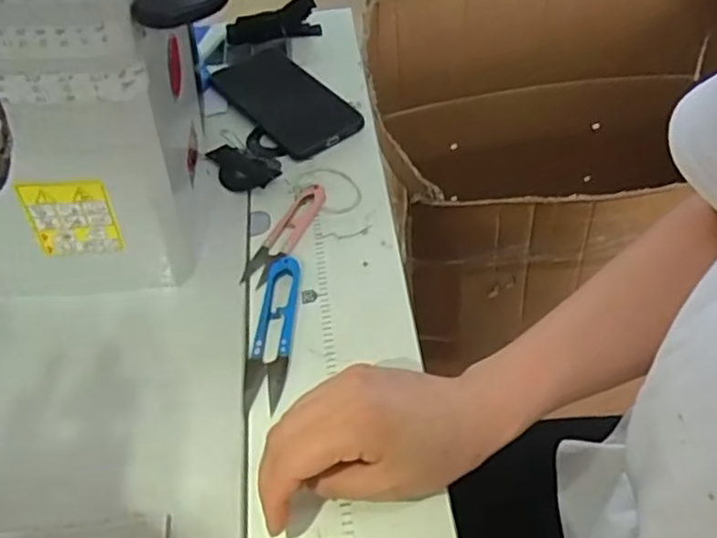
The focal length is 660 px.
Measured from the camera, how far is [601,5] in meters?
1.099

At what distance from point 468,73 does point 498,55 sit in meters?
0.063

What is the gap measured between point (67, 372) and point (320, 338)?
0.529ft

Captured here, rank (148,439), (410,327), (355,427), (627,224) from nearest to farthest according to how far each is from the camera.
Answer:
(355,427) → (148,439) → (410,327) → (627,224)

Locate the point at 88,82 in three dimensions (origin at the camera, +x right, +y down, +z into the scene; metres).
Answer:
(-0.140, -0.097, 0.347)

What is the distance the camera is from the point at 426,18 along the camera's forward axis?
104.3cm

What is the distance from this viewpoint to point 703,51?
3.721 feet

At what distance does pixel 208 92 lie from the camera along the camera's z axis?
636 mm

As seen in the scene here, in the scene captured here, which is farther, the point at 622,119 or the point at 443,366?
the point at 622,119

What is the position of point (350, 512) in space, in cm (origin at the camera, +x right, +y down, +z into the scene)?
(-0.4, 13.3, 37.2)

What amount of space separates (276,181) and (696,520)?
38.9cm

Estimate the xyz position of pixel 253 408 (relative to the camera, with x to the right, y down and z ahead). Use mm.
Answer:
(-65, 86, 420)

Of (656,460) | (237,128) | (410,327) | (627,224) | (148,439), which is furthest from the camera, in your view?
(627,224)

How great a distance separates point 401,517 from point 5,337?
11.15 inches

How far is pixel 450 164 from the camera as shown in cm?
131.4

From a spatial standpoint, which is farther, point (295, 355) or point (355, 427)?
point (295, 355)

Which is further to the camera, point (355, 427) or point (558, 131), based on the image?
point (558, 131)

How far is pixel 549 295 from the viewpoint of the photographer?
0.800 meters

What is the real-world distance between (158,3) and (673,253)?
0.332 m

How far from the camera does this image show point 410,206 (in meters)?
0.709

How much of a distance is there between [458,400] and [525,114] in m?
1.008

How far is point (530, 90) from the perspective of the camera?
1218 mm

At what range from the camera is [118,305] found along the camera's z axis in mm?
466
